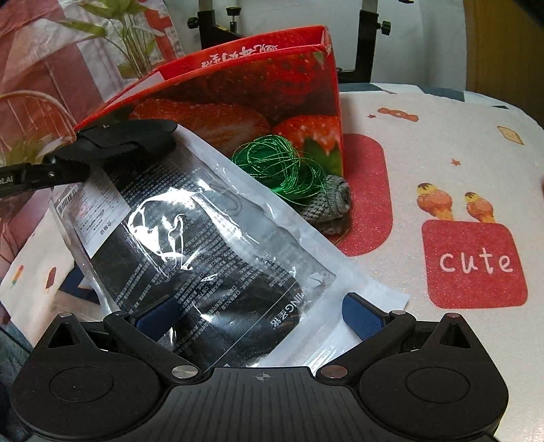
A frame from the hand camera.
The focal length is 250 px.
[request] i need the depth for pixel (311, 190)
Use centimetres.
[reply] 17.1 centimetres.
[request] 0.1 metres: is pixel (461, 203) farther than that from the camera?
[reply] Yes.
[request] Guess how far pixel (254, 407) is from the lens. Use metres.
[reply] 0.049 metres.
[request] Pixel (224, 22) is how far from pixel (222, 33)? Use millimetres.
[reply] 78 millimetres.
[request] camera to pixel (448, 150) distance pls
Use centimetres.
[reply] 21.6 centimetres.
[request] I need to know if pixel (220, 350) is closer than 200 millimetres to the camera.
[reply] Yes.
